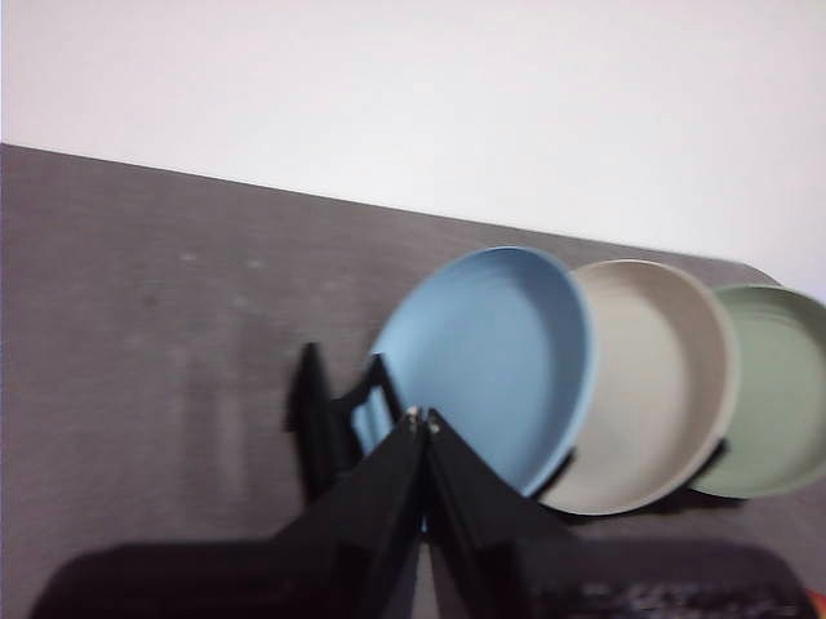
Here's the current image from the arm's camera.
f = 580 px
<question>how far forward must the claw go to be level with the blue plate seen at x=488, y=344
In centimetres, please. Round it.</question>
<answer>28 centimetres.</answer>
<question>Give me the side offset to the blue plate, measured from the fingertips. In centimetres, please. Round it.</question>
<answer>5 centimetres to the right.</answer>
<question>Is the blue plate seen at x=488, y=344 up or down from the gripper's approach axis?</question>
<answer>Down.</answer>
